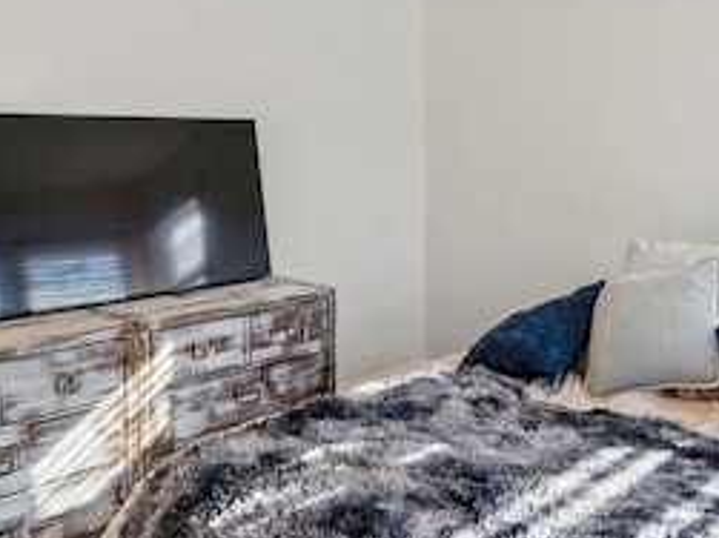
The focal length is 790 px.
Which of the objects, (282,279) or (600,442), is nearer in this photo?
(600,442)

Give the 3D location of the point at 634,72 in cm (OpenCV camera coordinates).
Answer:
(124, -88, 331)

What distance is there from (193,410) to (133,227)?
0.78 metres

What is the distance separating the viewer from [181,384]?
3142 mm

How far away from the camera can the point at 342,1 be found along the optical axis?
4.04m

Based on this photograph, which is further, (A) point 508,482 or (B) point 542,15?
(B) point 542,15

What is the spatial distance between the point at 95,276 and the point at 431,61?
2.04 m

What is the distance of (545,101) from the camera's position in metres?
3.73

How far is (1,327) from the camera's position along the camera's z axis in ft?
10.0

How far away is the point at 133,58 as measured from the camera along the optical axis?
11.5 ft

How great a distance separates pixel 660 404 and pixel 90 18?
2648 mm

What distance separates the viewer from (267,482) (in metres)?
1.90

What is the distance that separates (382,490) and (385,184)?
2.69m

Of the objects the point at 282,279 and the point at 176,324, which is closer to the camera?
the point at 176,324

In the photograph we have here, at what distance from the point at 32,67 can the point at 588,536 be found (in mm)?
2729

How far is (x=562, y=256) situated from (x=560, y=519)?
2.26 metres

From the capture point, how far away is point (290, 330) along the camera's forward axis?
341 centimetres

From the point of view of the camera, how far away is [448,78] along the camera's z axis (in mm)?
4228

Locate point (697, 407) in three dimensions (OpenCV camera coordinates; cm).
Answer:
(104, 43, 233)

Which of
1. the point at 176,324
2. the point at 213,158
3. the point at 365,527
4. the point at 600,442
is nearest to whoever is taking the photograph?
the point at 365,527

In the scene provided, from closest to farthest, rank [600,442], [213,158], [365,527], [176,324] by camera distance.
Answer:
[365,527] < [600,442] < [176,324] < [213,158]

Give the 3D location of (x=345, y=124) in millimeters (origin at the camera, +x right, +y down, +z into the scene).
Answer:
(-53, -761, 4145)

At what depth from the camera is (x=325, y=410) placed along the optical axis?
2.30m
